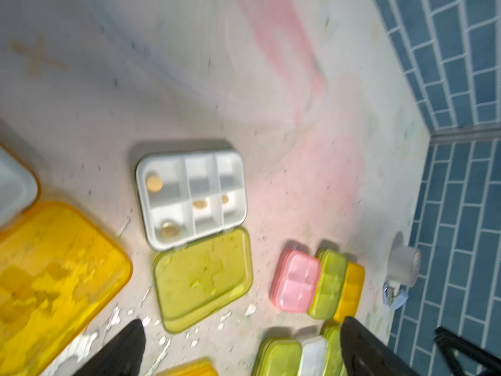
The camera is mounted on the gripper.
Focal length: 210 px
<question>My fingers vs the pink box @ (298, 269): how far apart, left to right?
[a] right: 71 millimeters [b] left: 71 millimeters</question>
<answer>a</answer>
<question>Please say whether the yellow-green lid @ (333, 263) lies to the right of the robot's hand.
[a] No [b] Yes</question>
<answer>b</answer>
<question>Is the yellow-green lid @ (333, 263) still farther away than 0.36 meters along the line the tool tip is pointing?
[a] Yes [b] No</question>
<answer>b</answer>
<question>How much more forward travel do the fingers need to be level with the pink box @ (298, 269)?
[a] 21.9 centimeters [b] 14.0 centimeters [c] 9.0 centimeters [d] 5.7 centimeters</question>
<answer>b</answer>
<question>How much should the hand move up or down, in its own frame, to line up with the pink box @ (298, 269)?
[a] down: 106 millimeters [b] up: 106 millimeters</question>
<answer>a</answer>
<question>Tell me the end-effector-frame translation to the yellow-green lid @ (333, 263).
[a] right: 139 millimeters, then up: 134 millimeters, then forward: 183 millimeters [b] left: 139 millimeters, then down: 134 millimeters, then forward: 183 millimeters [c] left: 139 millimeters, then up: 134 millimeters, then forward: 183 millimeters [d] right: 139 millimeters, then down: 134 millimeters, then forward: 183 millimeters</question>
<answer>d</answer>
